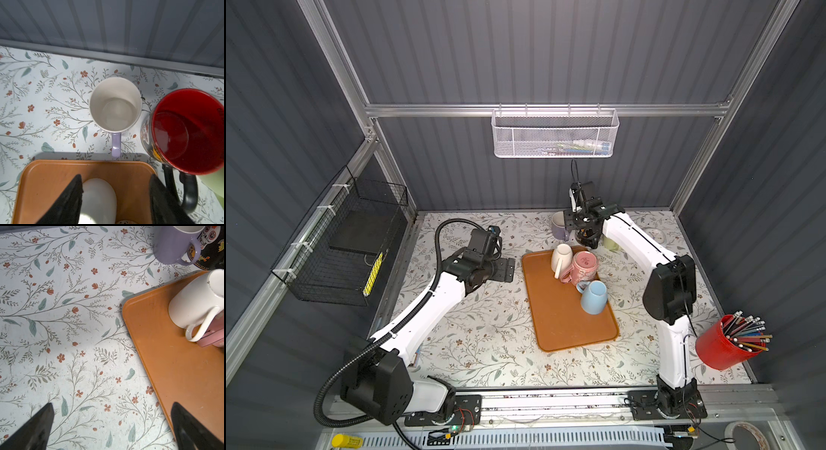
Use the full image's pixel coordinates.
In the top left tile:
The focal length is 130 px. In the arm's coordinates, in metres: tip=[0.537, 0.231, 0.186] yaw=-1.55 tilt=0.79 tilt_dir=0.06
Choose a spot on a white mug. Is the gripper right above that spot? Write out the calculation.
White mug: at (98, 193)
Spot straight below the gripper: (118, 163)
Error right in the picture ≈ -0.028 m
Error up in the picture ≈ -0.033 m
Picture right, in the arm's axes = (cos(yaw), sin(yaw)) = (cos(-1.55), sin(-1.55)) = (0.021, -1.000)
Picture up, in the arm's axes = (-sin(yaw), cos(yaw)) = (1.000, 0.021)
Move = error right · picture right + error up · picture up = -0.028 · (0.021, -1.000) + (-0.033) · (1.000, 0.021) = (-0.034, 0.027) m
Goal = tip + move = (0.537, 0.231) + (-0.034, 0.027) = (0.503, 0.258) m
Length of the move = √((-0.034)² + 0.027²) = 0.043 m
Lined up (within 0.02 m)? 0.043 ≥ 0.02, so no
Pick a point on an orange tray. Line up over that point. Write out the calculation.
Orange tray: at (51, 174)
Spot straight below the gripper: (118, 163)
Error right in the picture ≈ -0.134 m
Error up in the picture ≈ -0.018 m
Picture right, in the arm's axes = (cos(yaw), sin(yaw)) = (cos(-1.55), sin(-1.55)) = (0.021, -1.000)
Picture up, in the arm's axes = (-sin(yaw), cos(yaw)) = (1.000, 0.021)
Move = error right · picture right + error up · picture up = -0.134 · (0.021, -1.000) + (-0.018) · (1.000, 0.021) = (-0.021, 0.134) m
Goal = tip + move = (0.537, 0.231) + (-0.021, 0.134) = (0.516, 0.365) m
Length of the move = √((-0.021)² + 0.134²) = 0.136 m
Lined up already (within 0.02 m)? 0.136 ≥ 0.02, so no
